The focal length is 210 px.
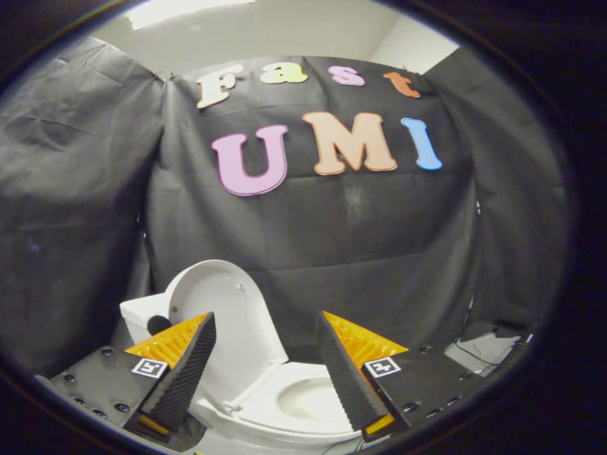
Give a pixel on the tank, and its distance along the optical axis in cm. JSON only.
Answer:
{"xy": [140, 316], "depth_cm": 24.1}

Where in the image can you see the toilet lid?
(225, 316)

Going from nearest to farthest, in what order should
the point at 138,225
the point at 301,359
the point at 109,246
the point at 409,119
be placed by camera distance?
the point at 109,246
the point at 138,225
the point at 301,359
the point at 409,119

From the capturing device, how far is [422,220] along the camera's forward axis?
2.480 feet

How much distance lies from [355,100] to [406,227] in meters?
0.666

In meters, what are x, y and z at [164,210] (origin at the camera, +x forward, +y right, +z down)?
(0.682, -0.540, -0.086)

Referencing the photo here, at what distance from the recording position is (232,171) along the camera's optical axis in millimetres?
738

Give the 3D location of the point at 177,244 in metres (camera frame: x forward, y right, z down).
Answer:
(0.682, -0.477, 0.073)

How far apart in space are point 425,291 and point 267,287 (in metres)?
0.665

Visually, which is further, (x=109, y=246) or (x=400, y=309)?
(x=400, y=309)

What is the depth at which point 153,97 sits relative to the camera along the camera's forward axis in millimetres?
623

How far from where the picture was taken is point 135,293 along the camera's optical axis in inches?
20.15

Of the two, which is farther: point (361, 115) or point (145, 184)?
point (361, 115)

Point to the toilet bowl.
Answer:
(304, 398)

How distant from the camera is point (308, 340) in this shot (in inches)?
27.55

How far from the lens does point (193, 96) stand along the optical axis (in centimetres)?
72.6

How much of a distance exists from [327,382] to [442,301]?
0.684 m

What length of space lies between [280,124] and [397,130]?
0.510 meters

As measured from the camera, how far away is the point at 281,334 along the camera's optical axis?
2.281ft

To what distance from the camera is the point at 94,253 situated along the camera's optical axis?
0.356 meters
